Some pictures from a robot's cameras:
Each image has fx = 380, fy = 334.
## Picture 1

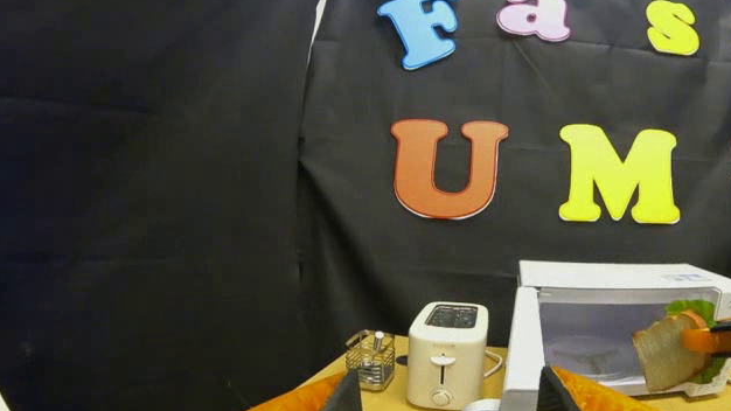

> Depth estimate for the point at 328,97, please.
101.3 cm.
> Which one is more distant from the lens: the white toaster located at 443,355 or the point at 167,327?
The point at 167,327.
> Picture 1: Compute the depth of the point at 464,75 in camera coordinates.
92.3 cm.
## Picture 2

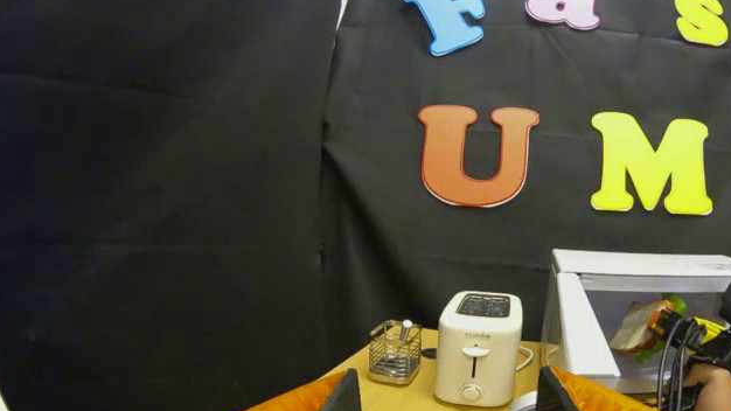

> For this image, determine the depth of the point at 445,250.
87.8 cm.
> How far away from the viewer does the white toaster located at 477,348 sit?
41.8 cm.
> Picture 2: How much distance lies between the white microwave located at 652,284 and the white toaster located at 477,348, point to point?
24.8 cm.
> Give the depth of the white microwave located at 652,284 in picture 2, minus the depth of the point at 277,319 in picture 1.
-57.3 cm.
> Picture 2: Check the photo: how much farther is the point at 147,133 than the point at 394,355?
10.2 cm.
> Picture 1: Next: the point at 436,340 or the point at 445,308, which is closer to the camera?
The point at 436,340.
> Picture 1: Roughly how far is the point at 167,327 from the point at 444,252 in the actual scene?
69.1 cm.
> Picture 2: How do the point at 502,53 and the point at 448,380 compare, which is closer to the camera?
The point at 448,380.
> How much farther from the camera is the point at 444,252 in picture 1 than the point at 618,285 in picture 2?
51.7 cm.
